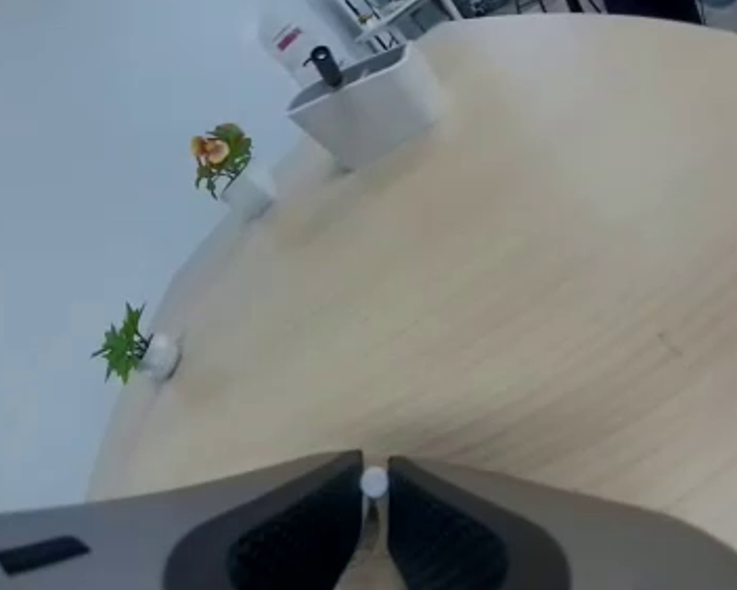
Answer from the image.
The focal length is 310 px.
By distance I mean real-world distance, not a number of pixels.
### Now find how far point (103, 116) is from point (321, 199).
123.2 centimetres

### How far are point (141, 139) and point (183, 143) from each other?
18.1 centimetres

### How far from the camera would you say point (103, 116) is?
88.7 centimetres

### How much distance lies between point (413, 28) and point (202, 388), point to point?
455.4 centimetres

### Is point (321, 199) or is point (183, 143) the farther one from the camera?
Point (183, 143)

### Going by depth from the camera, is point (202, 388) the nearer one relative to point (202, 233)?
Yes

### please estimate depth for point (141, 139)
100.0 centimetres

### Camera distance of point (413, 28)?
321.8 centimetres

